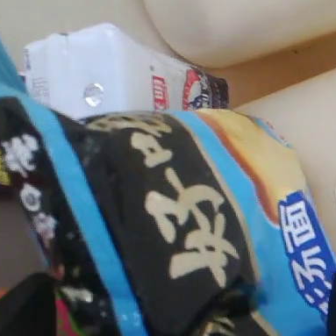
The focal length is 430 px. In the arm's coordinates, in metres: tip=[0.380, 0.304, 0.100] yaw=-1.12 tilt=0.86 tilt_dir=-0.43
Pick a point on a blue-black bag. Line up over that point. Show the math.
Blue-black bag: at (181, 238)
Spot straight below the gripper: (195, 300)
Gap right in the picture ≈ -0.024 m
Gap up in the picture ≈ 0.017 m
Picture right, in the arm's axes = (cos(yaw), sin(yaw)) = (cos(-1.12), sin(-1.12)) = (0.436, -0.900)
Picture up, in the arm's axes = (-sin(yaw), cos(yaw)) = (0.900, 0.436)
Move = gap right × picture right + gap up × picture up = -0.024 × (0.436, -0.900) + 0.017 × (0.900, 0.436) = (0.005, 0.029) m
Goal = tip + move = (0.380, 0.304) + (0.005, 0.029) = (0.385, 0.333) m
Length of the move = √(0.005² + 0.029²) = 0.029 m
Already lined up (within 0.02 m)? 0.029 ≥ 0.02, so no
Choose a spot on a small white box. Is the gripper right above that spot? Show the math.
Small white box: at (93, 71)
Spot straight below the gripper: (195, 300)
Gap right in the picture ≈ -0.016 m
Gap up in the picture ≈ 0.073 m
Picture right, in the arm's axes = (cos(yaw), sin(yaw)) = (cos(-1.12), sin(-1.12)) = (0.436, -0.900)
Picture up, in the arm's axes = (-sin(yaw), cos(yaw)) = (0.900, 0.436)
Move = gap right × picture right + gap up × picture up = -0.016 × (0.436, -0.900) + 0.073 × (0.900, 0.436) = (0.059, 0.046) m
Goal = tip + move = (0.380, 0.304) + (0.059, 0.046) = (0.439, 0.350) m
Length of the move = √(0.059² + 0.046²) = 0.075 m
Lined up (within 0.02 m)? 0.075 ≥ 0.02, so no
